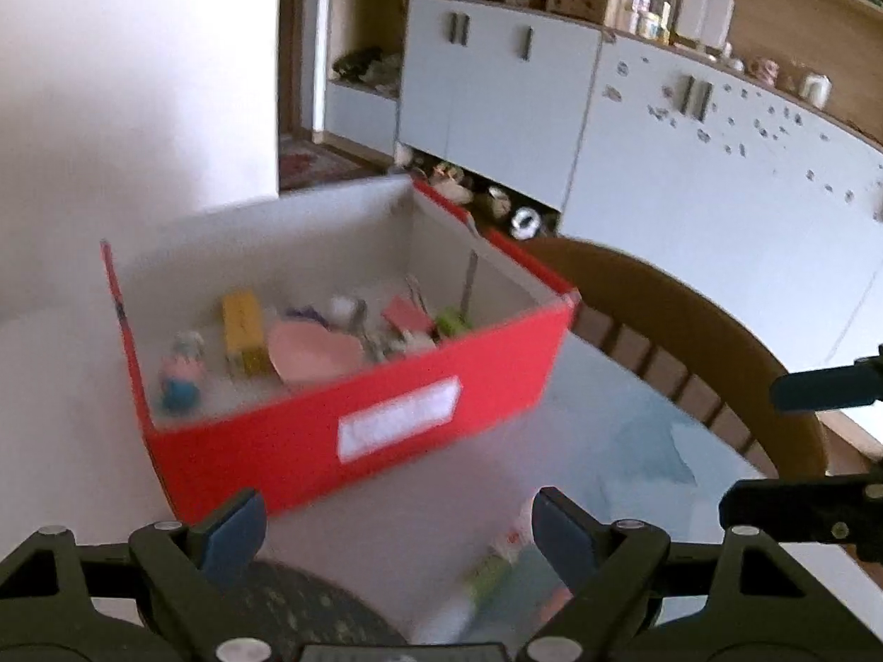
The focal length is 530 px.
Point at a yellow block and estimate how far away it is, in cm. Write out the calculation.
Location: (243, 330)
Endpoints: (222, 339), (266, 331)
Span in pixels = √((266 - 222)² + (339 - 331)²) = 45 px
True span ≈ 3.4 cm
Depth = focal length × true span / span in pixels = 530 × 3.4 / 45 = 40.0 cm
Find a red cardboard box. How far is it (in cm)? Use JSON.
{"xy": [364, 415], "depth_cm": 28.9}
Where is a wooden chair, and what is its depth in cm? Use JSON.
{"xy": [689, 337], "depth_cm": 52.1}
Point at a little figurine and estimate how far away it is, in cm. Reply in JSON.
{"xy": [183, 373], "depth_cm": 36.1}
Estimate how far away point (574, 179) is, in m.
1.926
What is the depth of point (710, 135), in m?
1.442
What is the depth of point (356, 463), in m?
0.324
